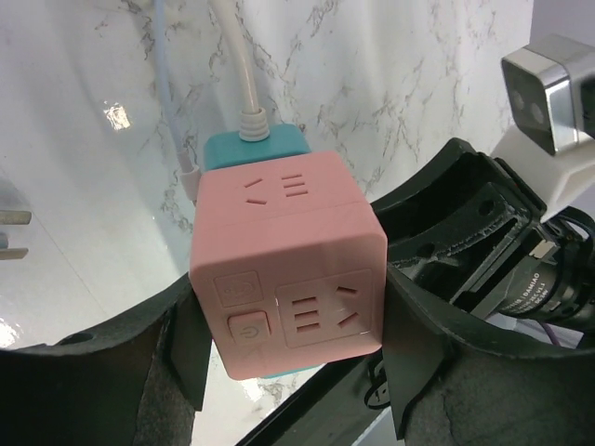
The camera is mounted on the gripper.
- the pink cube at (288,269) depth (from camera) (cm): 11
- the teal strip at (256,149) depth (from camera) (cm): 16
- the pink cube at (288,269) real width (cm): 6
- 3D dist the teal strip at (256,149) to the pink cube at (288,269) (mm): 75
